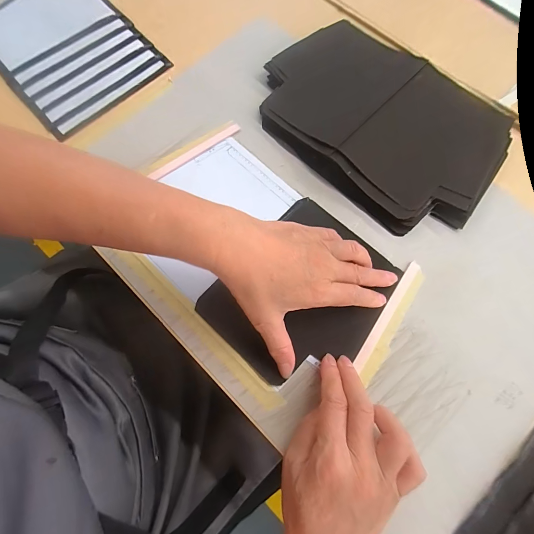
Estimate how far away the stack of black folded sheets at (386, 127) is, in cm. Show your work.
Edge pixels: (272, 57), (482, 198)
Actual span ≈ 29.4 cm
Span in the image = sqrt((482 - 272)^2 + (198 - 57)^2) = 253 px
Focal length ≈ 300 px
Depth = focal length * actual span / span in the image = 300 * 29.4 / 253 = 34.9 cm
